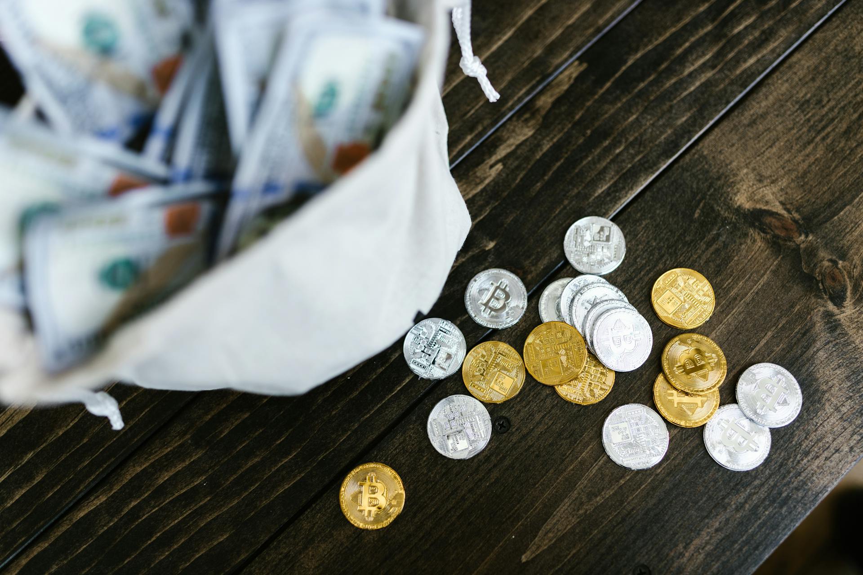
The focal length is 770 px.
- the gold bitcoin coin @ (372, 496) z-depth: 17.6in
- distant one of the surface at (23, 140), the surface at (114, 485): The surface at (114, 485)
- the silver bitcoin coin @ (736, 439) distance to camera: 17.9in
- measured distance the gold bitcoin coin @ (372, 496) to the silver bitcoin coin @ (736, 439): 8.6in
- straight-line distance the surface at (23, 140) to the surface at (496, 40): 11.8in
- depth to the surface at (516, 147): 19.2in
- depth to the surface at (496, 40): 19.7in
